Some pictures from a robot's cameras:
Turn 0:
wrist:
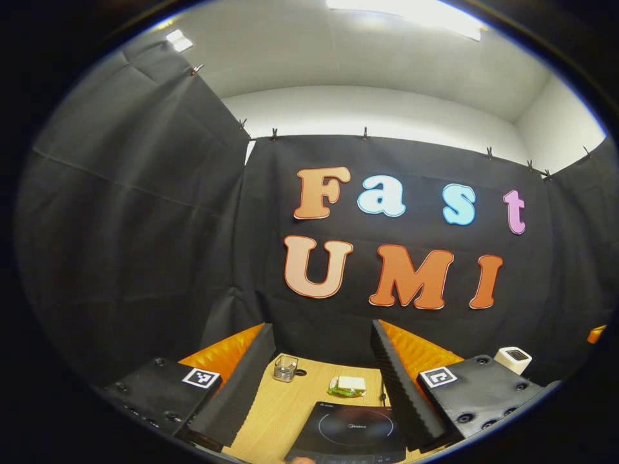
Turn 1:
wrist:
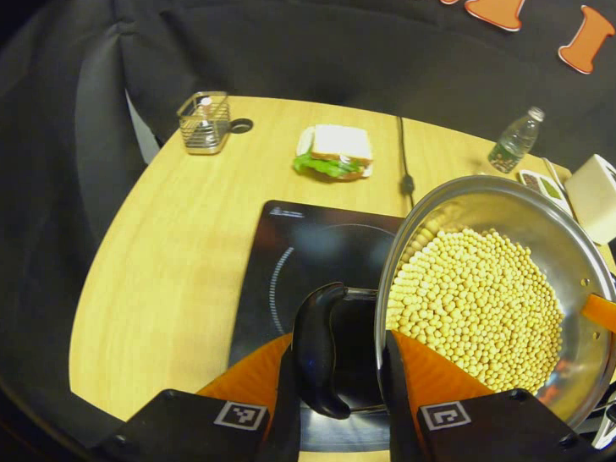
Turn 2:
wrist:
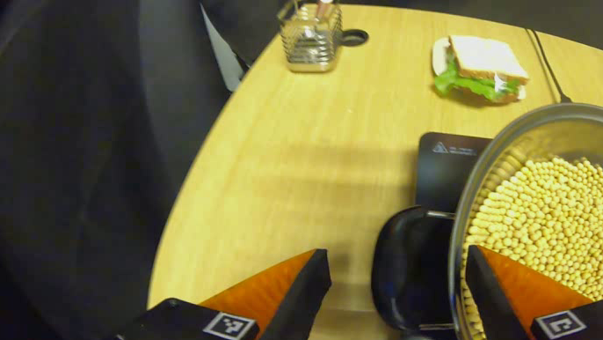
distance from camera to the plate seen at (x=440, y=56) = 0.36 m
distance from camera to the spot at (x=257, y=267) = 0.27 m
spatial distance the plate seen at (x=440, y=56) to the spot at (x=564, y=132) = 0.27 m
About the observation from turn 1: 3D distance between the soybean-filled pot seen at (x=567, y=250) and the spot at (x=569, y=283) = 0.04 m
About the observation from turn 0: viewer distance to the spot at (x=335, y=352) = 0.78 m
